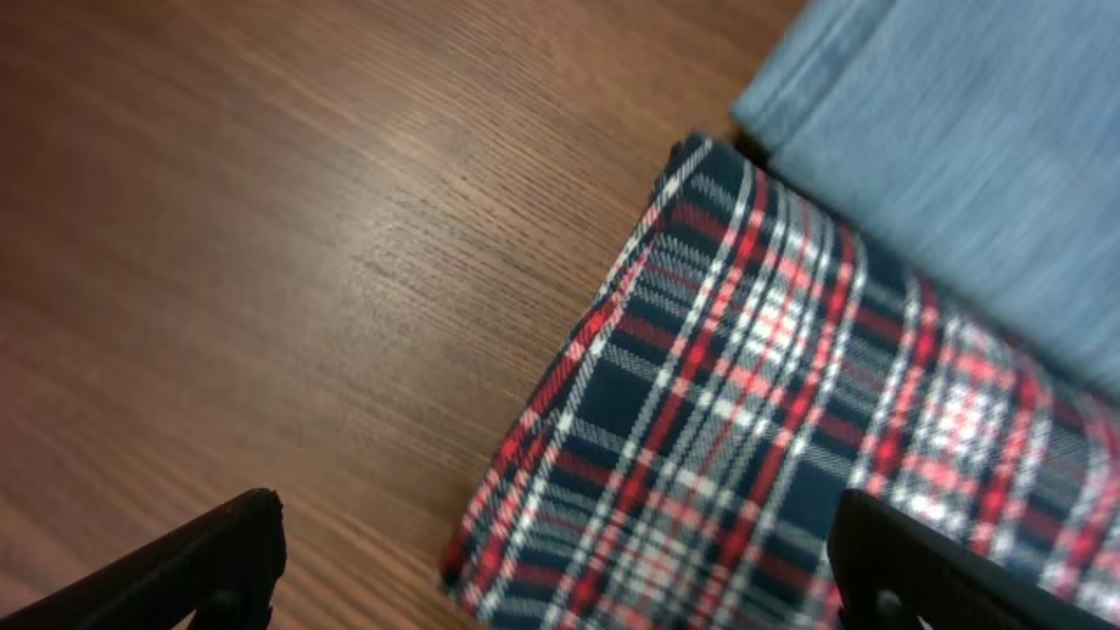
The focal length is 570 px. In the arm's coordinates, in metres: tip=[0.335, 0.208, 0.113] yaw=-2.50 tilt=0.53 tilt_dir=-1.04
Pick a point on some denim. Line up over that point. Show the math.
Denim: pixel (928, 111)
Going straight down, the gripper lands at: (539, 438)
Error right in the picture ≈ 0.134 m
Error up in the picture ≈ 0.114 m
Picture right, in the arm's axes = (cos(yaw), sin(yaw)) = (cos(-2.50), sin(-2.50)) = (-0.801, -0.598)
Picture up, in the arm's axes = (-sin(yaw), cos(yaw)) = (0.598, -0.801)
Move = error right · picture right + error up · picture up = 0.134 · (-0.801, -0.598) + 0.114 · (0.598, -0.801) = (-0.039, -0.171) m
Target = tip + move = (0.335, 0.208) + (-0.039, -0.171) = (0.296, 0.037) m
Distance to move = √((-0.039)² + (-0.171)²) = 0.175 m
Lined up already (within 0.02 m)? 0.175 ≥ 0.02, so no
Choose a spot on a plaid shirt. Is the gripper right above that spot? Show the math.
Plaid shirt: pixel (772, 377)
Going straight down, the gripper lands at: (539, 438)
Error right in the picture ≈ 0.076 m
Error up in the picture ≈ 0.021 m
Picture right, in the arm's axes = (cos(yaw), sin(yaw)) = (cos(-2.50), sin(-2.50)) = (-0.801, -0.598)
Picture up, in the arm's axes = (-sin(yaw), cos(yaw)) = (0.598, -0.801)
Move = error right · picture right + error up · picture up = 0.076 · (-0.801, -0.598) + 0.021 · (0.598, -0.801) = (-0.048, -0.062) m
Target = tip + move = (0.335, 0.208) + (-0.048, -0.062) = (0.287, 0.146) m
Distance to move = √((-0.048)² + (-0.062)²) = 0.078 m
Lined up (within 0.02 m)? 0.078 ≥ 0.02, so no
